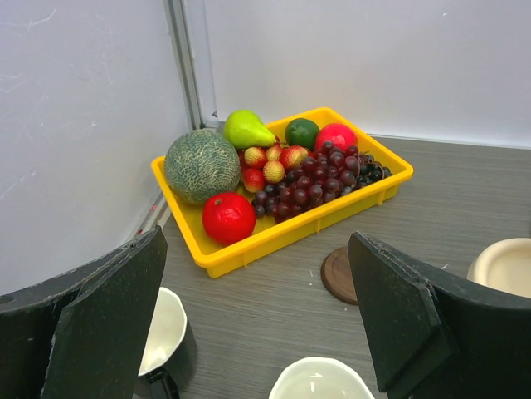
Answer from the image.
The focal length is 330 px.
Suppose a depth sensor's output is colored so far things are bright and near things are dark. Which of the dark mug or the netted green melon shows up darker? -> the dark mug
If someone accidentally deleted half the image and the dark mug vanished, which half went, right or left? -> left
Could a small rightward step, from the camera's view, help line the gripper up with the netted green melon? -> no
